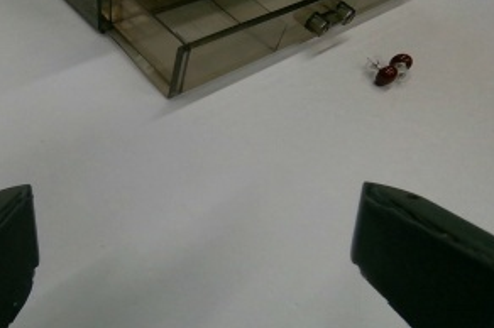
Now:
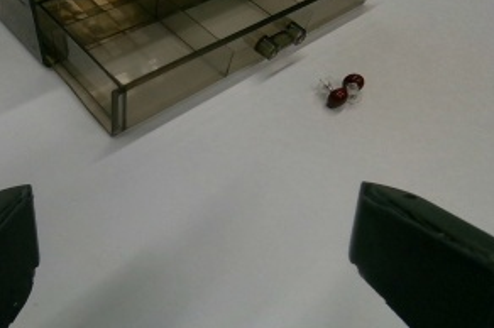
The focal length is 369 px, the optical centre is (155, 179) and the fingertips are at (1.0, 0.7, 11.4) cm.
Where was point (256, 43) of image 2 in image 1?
[307, 19]
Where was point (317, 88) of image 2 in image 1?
[364, 67]
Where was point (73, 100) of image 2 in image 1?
[128, 64]
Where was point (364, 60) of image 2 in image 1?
[409, 45]
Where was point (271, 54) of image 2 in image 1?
[322, 31]
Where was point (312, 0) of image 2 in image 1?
out of view
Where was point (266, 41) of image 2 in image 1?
[317, 17]
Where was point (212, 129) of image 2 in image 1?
[264, 98]
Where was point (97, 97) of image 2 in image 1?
[153, 61]
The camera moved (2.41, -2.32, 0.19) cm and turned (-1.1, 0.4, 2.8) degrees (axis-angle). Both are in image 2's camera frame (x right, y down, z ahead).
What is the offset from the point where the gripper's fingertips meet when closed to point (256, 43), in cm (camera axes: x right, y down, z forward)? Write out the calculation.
Same point in image 1: (307, 19)
Lens distortion: small
Corrected for the turn = (307, 19) rotated by (1.1, -0.4, -2.8) degrees = (297, 4)
Parallax in x = 297 − 256 = 41 px
Pixels from centre = 297 − 155 = 142 px
Depth = (focal length × move right − pixels from centre × move ahead) / parallax = (369 × 2.41 − 142 × 0.19) / 41 = (889.29 − 26.98) / 41 = 862.31 / 41 = 21.0 cm
Right of the camera = (x − centre x) × depth / focal length = (256 − 155) × 21.0 / 369 = 5.7 cm
Down from the camera = (y − centre y) × depth / focal length = (43 − 179) × 21.0 / 369 = -7.7 cm
Offset = (right, down, depth) − fingertips = (5.7, -7.7, 21.0) − (1.0, 0.7, 11.4) = (4.7, -8.4, 9.6) cm
Would closing now pinch that exact spot? no
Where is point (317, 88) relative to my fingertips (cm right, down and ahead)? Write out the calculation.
Same point in image 1: (364, 67)
Lens distortion: small
Corrected for the turn = (364, 67) rotated by (1.1, -0.4, -2.8) degrees = (356, 50)
Parallax in x = 356 − 317 = 39 px
Pixels from centre = 356 − 155 = 201 px
Depth = (focal length × move right − pixels from centre × move ahead) / parallax = (369 × 2.41 − 201 × 0.19) / 39 = (889.29 − 38.19) / 39 = 851.1 / 39 = 21.8 cm
Right of the camera = (x − centre x) × depth / focal length = (317 − 155) × 21.8 / 369 = 9.6 cm
Down from the camera = (y − centre y) × depth / focal length = (88 − 179) × 21.8 / 369 = -5.4 cm
Offset = (right, down, depth) − fingertips = (9.6, -5.4, 21.8) − (1.0, 0.7, 11.4) = (8.6, -6.1, 10.4) cm
Would closing now pinch that exact spot? no
